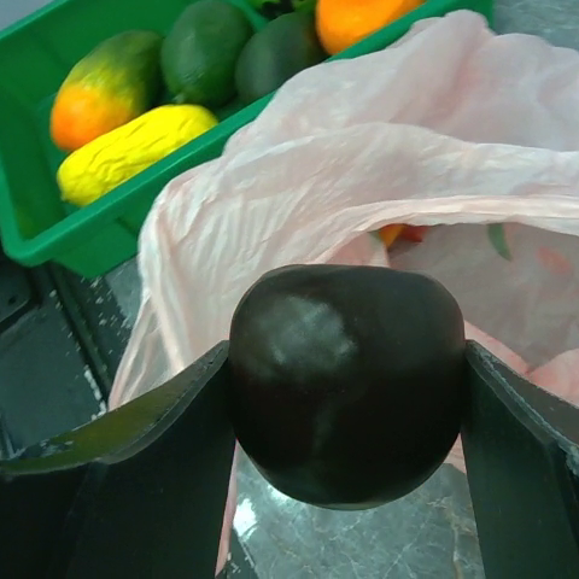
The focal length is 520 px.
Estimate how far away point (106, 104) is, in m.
0.378
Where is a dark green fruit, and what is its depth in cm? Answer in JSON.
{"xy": [344, 332], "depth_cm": 11.1}
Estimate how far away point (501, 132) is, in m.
0.245
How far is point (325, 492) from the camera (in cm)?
11.9
